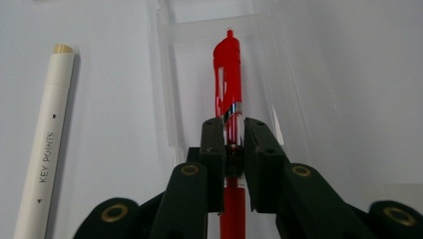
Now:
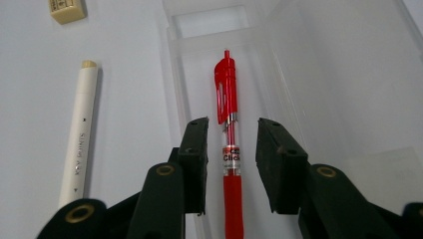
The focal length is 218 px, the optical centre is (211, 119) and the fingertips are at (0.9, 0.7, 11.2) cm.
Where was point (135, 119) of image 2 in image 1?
[115, 116]
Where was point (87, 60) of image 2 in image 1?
[61, 44]
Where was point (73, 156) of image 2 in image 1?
[38, 161]
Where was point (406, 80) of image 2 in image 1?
out of view
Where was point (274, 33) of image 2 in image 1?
[284, 22]
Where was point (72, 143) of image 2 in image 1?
[38, 144]
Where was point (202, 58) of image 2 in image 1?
[197, 47]
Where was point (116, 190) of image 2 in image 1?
[89, 201]
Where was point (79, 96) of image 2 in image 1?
[49, 87]
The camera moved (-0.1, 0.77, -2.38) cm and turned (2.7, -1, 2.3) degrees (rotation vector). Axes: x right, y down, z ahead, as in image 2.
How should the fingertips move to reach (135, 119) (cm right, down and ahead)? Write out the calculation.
In image 1: (115, 116)
Lens distortion: small
Without the rotation = (115, 116) rotated by (-2.7, 1, -2.3) degrees = (120, 130)
Parallax in x = 120 − 135 = -15 px
Pixels from centre = 120 − 211 = -91 px
Depth = (focal length × move right − pixels from centre × move ahead) ÷ parallax = (218 × (-0.1) − (-91) × (-2.38)) ÷ (-15) = (-21.8 − 216.58) ÷ (-15) = -238.38 ÷ (-15) = 15.9 cm
Right of the camera = (x − centre x) × depth ÷ focal length = (135 − 211) × 15.9 ÷ 218 = -5.5 cm
Down from the camera = (y − centre y) × depth ÷ focal length = (119 − 119) × 15.9 ÷ 218 = 0.0 cm
From the fingertips = (right, down, depth) − fingertips = (-5.5, 0.0, 15.9) − (0.9, 0.7, 11.2) = (-6.4, -0.7, 4.7) cm
Is that point where the fingertips would close? no
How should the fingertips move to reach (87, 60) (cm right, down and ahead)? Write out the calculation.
In image 1: (61, 44)
Lens distortion: small
Without the rotation = (61, 44) rotated by (-2.7, 1, -2.3) degrees = (66, 62)
Parallax in x = 66 − 87 = -21 px
Pixels from centre = 66 − 211 = -145 px
Depth = (focal length × move right − pixels from centre × move ahead) ÷ parallax = (218 × (-0.1) − (-145) × (-2.38)) ÷ (-21) = (-21.8 − 345.1) ÷ (-21) = -366.9 ÷ (-21) = 17.5 cm
Right of the camera ≈ -10.1 cm
Down from the camera ≈ -4.8 cm
From the fingertips = (right, down, depth) − fingertips = (-10.1, -4.8, 17.5) − (0.9, 0.7, 11.2) = (-11.0, -5.5, 6.3) cm
Is that point where the fingertips would close? no
